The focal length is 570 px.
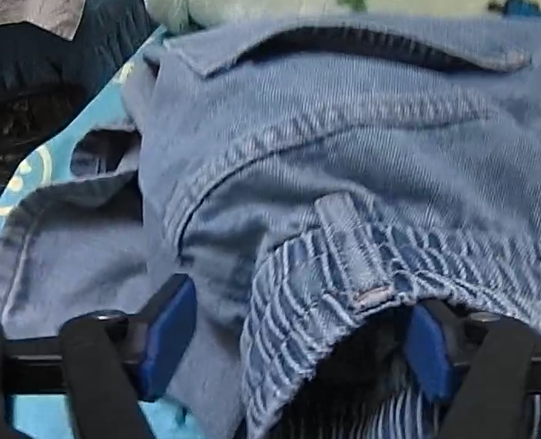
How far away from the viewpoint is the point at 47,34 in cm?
79.2

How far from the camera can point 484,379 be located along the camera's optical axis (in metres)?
0.08

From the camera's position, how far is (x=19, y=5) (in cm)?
71.6

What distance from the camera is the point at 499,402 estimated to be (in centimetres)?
7.2

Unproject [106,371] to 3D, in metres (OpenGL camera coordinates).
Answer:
(-0.025, -0.024, -0.083)

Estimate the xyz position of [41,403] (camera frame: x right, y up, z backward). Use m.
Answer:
(-0.102, -0.084, -0.234)

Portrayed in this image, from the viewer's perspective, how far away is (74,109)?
0.82 metres

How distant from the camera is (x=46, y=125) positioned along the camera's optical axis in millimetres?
835

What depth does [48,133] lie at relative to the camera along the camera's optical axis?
820mm

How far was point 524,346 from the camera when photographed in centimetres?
8.7

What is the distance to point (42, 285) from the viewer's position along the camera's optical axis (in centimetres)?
26.4
